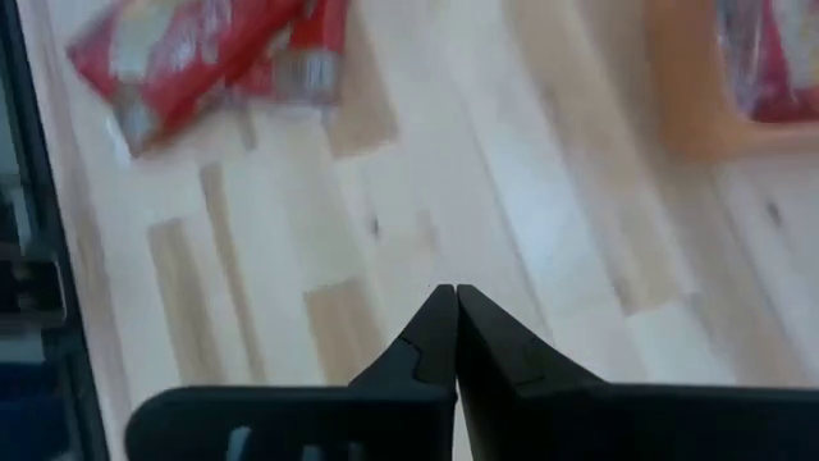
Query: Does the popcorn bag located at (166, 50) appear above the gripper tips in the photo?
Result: Yes.
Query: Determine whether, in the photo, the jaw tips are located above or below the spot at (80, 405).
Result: The jaw tips appear above the spot at (80, 405) in the photo.
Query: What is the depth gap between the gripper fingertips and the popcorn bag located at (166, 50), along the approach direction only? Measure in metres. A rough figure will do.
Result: In the pointing direction, the distance still to close between the jaws and the popcorn bag located at (166, 50) is 0.20 metres.
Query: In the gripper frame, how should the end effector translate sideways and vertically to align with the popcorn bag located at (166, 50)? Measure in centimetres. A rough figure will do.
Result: To line the gripper up with the popcorn bag located at (166, 50) in its own frame, it should move 17 centimetres to the left and 7 centimetres up.
